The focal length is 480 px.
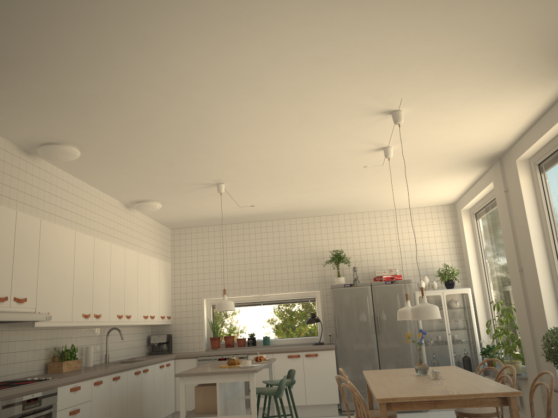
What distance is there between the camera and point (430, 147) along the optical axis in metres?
4.88

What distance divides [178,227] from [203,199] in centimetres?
181

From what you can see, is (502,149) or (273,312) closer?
(502,149)

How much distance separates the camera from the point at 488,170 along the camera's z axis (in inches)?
229

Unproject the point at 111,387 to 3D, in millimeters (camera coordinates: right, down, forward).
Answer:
(-1723, 1884, 4986)

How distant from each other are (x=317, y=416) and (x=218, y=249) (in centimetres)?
291

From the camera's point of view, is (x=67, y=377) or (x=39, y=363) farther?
(x=39, y=363)

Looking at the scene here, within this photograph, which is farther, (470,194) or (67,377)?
(470,194)

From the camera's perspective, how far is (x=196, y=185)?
18.6ft

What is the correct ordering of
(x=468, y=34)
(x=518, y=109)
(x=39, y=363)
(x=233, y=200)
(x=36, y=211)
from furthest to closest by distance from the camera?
(x=233, y=200), (x=39, y=363), (x=36, y=211), (x=518, y=109), (x=468, y=34)

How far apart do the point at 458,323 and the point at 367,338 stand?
49.8 inches

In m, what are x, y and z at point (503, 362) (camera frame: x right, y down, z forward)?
(2.58, 1.80, 5.56)

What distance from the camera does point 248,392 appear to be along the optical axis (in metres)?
6.69

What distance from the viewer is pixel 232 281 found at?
25.1 ft

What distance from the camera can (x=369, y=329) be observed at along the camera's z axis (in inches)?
265

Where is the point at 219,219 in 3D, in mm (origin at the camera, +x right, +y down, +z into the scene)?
(-914, 211, 7472)

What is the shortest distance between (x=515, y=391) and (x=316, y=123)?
2451 mm

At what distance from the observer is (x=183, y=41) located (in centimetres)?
282

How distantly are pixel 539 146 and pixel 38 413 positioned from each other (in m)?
4.92

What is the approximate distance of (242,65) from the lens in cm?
313

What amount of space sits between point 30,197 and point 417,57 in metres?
3.43

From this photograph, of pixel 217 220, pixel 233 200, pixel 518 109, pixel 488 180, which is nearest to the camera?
pixel 518 109

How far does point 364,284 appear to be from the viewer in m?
6.90
